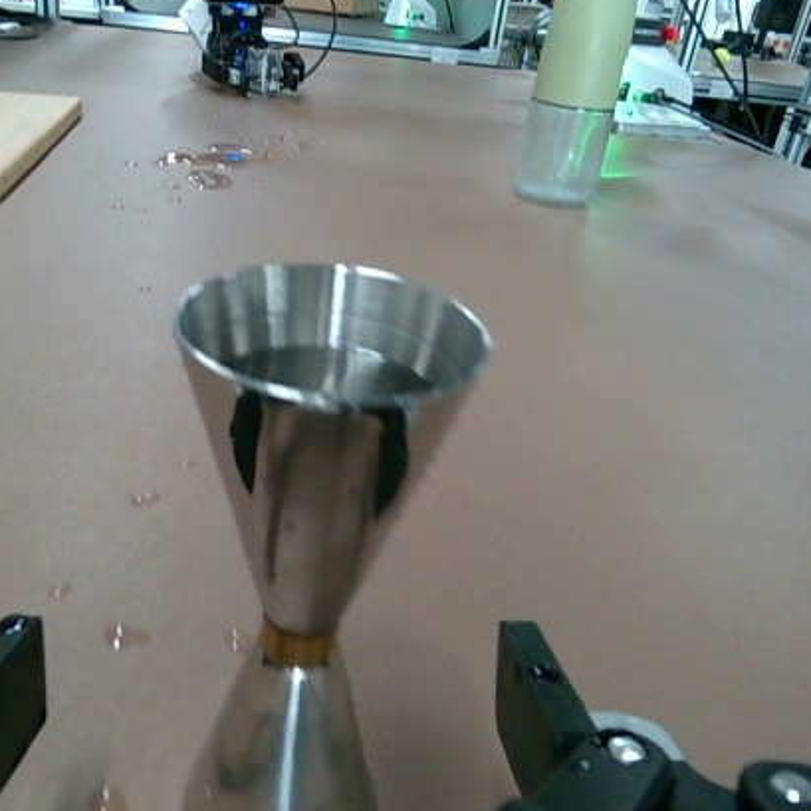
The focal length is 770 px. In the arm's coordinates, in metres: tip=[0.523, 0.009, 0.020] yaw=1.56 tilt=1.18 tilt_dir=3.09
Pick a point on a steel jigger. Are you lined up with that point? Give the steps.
Steel jigger: at (326, 494)
Where the gripper would land, going straight down: (273, 633)
Offset right in the picture: about 0.007 m
Offset up in the picture: about -0.013 m (measured parallel to the ground, though from here the point appears above the landing spot)
Picture right, in the arm's axes = (cos(yaw), sin(yaw)) = (cos(1.56), sin(1.56)) = (0.011, 1.000)
Picture up, in the arm's axes = (-sin(yaw), cos(yaw)) = (-1.000, 0.011)
Move = offset right * picture right + offset up * picture up = 0.007 * (0.011, 1.000) + (-0.013) * (-1.000, 0.011) = (0.013, 0.007) m
Goal = tip + move = (0.523, 0.009) + (0.013, 0.007) = (0.536, 0.016) m
Distance to move = sqrt(0.013^2 + 0.007^2) = 0.015 m
Lined up (within 0.02 m)? 0.015 < 0.02, so yes
